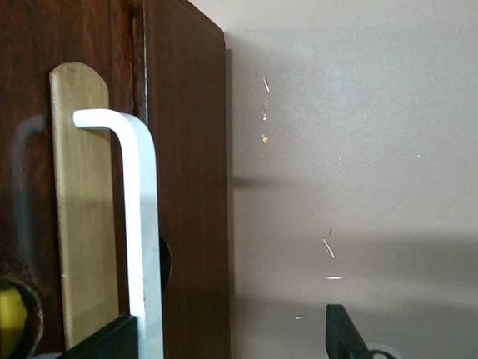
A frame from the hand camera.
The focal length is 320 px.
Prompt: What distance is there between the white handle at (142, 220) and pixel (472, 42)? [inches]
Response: Around 9.2 inches

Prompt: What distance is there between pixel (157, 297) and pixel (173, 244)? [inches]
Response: Around 2.4 inches

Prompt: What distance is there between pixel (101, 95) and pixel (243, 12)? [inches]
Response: Around 6.6 inches

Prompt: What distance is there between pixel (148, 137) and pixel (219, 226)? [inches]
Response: Around 5.5 inches

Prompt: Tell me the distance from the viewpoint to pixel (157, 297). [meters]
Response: Around 0.139 meters

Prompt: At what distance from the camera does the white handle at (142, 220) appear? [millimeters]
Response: Around 131 millimeters

